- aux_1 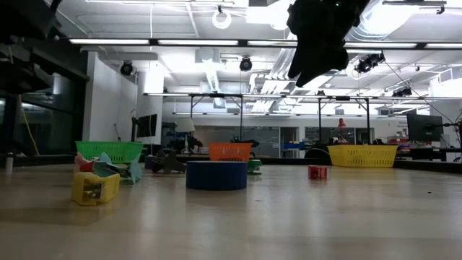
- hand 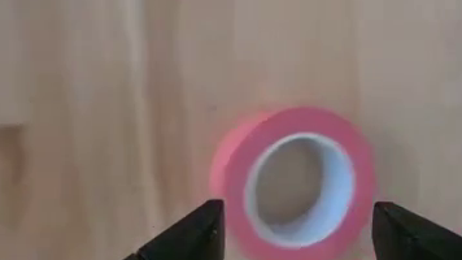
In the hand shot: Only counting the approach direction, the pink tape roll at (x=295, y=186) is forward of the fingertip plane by seven centimetres.
